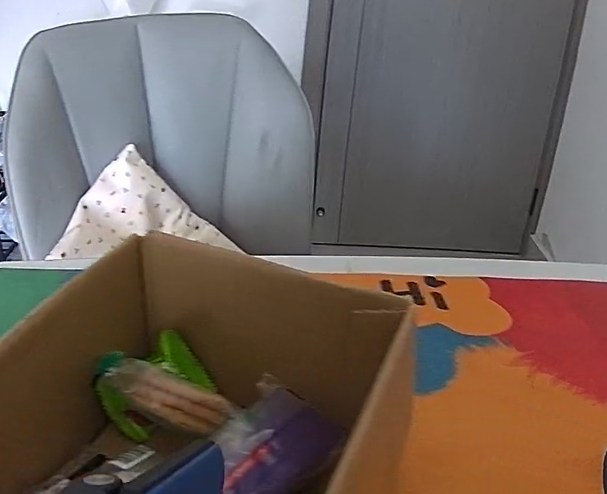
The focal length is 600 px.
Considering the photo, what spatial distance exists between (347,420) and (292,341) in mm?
52

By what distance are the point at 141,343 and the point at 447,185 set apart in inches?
70.07

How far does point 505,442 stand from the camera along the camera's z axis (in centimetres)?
32.3

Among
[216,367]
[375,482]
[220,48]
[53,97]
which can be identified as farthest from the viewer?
[220,48]

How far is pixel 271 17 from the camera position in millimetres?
1735

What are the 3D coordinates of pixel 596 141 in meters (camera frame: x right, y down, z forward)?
(0.857, -0.334, 1.604)

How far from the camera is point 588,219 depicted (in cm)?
164.0

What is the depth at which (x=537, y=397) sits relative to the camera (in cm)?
35.9

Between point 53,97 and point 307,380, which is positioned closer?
point 307,380

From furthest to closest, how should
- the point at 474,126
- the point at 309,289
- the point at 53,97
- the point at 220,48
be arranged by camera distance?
the point at 474,126
the point at 220,48
the point at 53,97
the point at 309,289

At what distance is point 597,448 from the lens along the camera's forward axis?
1.036 feet

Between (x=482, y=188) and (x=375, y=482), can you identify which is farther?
(x=482, y=188)

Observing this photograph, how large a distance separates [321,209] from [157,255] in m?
1.722

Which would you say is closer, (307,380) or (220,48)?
(307,380)

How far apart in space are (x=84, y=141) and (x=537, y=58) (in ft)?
4.995

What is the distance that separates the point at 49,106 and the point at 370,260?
0.506 meters

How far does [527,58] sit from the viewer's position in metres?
1.780

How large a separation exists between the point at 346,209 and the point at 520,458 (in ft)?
5.702

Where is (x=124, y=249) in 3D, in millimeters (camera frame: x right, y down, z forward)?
(-94, 0, 302)

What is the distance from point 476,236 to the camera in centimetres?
208.1

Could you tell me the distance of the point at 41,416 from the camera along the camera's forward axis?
0.832ft

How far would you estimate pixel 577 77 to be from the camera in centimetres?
173.8

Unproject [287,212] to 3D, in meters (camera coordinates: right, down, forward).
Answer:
(-0.025, -0.054, 0.922)
